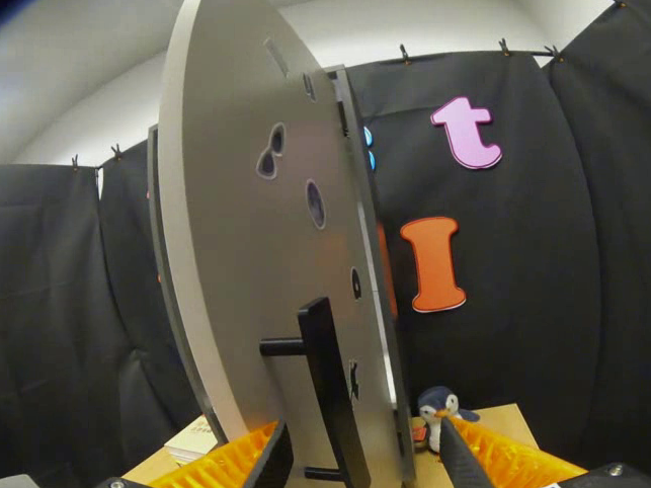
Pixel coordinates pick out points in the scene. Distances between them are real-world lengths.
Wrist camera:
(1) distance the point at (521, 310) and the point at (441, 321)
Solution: Roughly 25.0 cm
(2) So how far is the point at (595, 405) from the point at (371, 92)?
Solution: Roughly 143.1 cm
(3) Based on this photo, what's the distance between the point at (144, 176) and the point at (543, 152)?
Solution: Roughly 135.0 cm
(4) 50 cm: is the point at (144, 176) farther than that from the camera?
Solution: Yes
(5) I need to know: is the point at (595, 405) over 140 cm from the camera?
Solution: No
